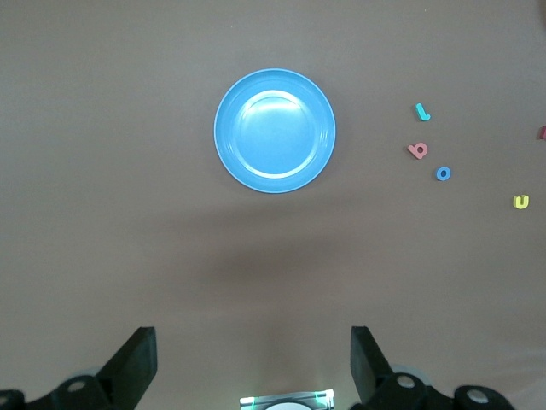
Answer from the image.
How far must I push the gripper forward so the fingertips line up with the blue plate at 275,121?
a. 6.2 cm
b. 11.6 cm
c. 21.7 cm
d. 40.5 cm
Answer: d. 40.5 cm
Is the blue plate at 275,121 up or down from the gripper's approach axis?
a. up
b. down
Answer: a. up
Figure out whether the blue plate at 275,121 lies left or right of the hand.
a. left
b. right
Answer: b. right
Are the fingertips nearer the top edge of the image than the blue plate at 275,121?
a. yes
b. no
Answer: b. no
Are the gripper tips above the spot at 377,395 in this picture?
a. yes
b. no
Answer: a. yes
